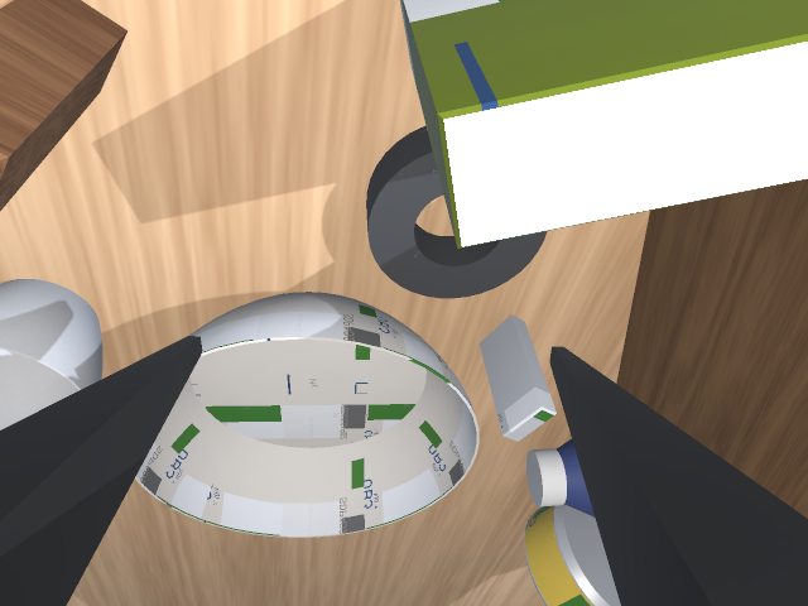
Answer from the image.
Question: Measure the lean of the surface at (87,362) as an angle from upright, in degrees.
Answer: 8

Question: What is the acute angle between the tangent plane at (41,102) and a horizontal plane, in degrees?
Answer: 90

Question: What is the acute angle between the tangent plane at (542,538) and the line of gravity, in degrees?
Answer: 10

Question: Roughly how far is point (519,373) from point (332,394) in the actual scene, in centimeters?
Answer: 9.1

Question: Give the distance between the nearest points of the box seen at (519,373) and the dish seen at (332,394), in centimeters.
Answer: 0.9

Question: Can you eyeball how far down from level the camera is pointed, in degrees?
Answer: 47

